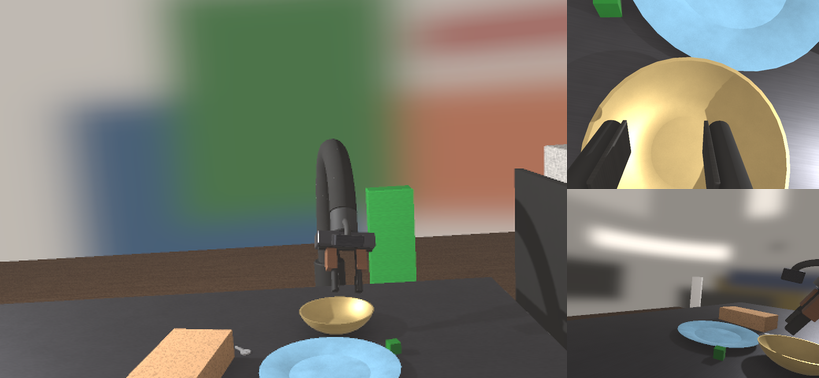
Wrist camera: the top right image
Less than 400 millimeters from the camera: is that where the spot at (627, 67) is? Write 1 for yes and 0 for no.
1
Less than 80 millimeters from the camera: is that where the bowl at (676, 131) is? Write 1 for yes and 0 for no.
0
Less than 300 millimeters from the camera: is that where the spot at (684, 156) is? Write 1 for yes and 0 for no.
1
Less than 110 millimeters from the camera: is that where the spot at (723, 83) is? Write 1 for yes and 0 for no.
0
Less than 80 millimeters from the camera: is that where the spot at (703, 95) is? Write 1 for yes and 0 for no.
0
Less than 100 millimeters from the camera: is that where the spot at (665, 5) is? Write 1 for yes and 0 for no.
0
